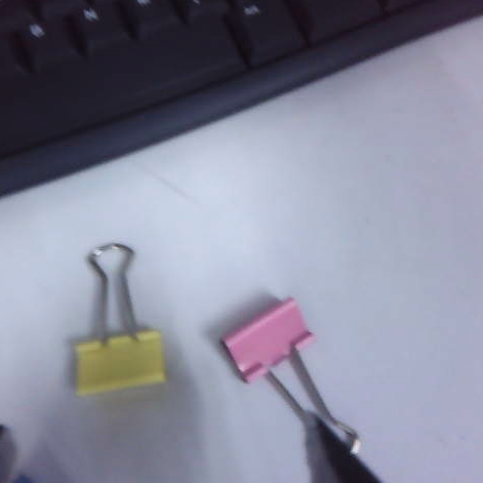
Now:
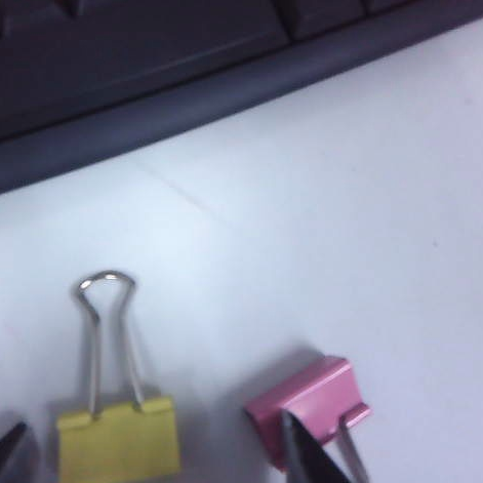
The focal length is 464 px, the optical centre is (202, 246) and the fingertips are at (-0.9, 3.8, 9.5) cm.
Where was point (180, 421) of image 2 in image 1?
[166, 346]
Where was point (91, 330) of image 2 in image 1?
[101, 286]
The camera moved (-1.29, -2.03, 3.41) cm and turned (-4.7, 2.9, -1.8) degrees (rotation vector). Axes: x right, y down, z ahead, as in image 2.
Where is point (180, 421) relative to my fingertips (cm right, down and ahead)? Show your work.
Same point in image 1: (166, 346)
Lens distortion: small
With the camera's turn undone = (166, 346) rotated by (4.7, -2.9, 1.8) degrees = (140, 306)
Disparity in y = 306 − 421 = -115 px
Pixels from centre = 306 − 246 = 60 px
Depth = (focal length × move down − pixels from centre × move ahead) / disparity = (464 × (-2.03) − 60 × 3.41) / (-115) = (-941.92 − 204.6) / (-115) = -1146.52 / (-115) = 10.0 cm
Right of the camera = (x − centre x) × depth / focal length = (180 − 202) × 10.0 / 464 = -0.5 cm
Down from the camera = (y − centre y) × depth / focal length = (421 − 246) × 10.0 / 464 = 3.8 cm
Offset = (right, down, depth) − fingertips = (-0.5, 3.8, 10.0) − (-0.9, 3.8, 9.5) = (0.4, 0.0, 0.5) cm
Between the fingers? yes
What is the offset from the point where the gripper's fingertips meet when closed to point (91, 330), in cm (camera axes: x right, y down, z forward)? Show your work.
Same point in image 1: (101, 286)
Lens distortion: small
With the camera's turn undone = (101, 286) rotated by (4.7, -2.9, 1.8) degrees = (76, 245)
Disparity in y = 245 − 330 = -85 px
Pixels from centre = 245 − 246 = -1 px
Depth = (focal length × move down − pixels from centre × move ahead) / disparity = (464 × (-2.03) − (-1) × 3.41) / (-85) = (-941.92 − (-3.41)) / (-85) = -938.51 / (-85) = 11.0 cm
Right of the camera = (x − centre x) × depth / focal length = (91 − 202) × 11.0 / 464 = -2.6 cm
Down from the camera = (y − centre y) × depth / focal length = (330 − 246) × 11.0 / 464 = 2.0 cm
Offset = (right, down, depth) − fingertips = (-2.6, 2.0, 11.0) − (-0.9, 3.8, 9.5) = (-1.7, -1.8, 1.5) cm
Between the fingers? no
